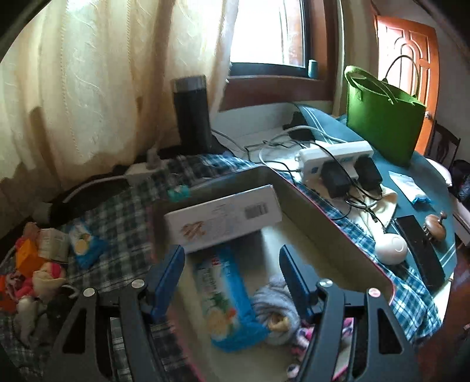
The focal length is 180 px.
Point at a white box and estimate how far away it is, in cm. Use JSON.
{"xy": [223, 217], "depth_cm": 17.1}
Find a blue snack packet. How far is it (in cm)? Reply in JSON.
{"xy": [229, 302], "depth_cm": 13.7}
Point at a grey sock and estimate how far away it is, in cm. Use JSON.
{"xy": [276, 302], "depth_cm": 13.2}
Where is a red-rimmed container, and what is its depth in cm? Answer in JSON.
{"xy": [323, 223], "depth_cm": 18.3}
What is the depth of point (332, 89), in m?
0.749
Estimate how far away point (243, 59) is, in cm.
59.0
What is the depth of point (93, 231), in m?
0.251
